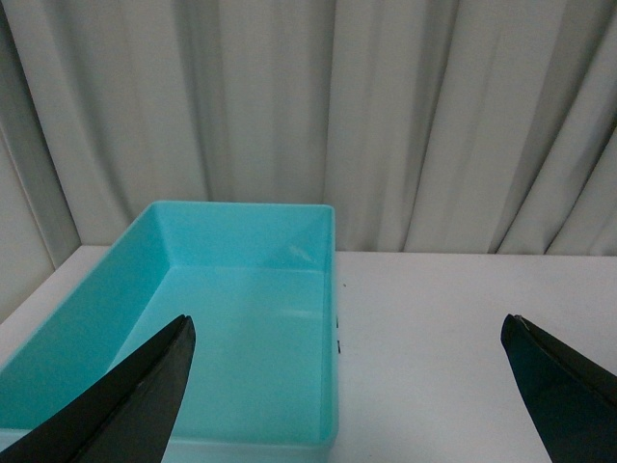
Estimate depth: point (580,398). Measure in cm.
7.5
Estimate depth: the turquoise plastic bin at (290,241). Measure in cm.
52.6
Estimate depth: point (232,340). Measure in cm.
43.2
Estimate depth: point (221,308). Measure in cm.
47.9
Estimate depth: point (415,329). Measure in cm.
45.9
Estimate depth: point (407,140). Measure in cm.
49.1
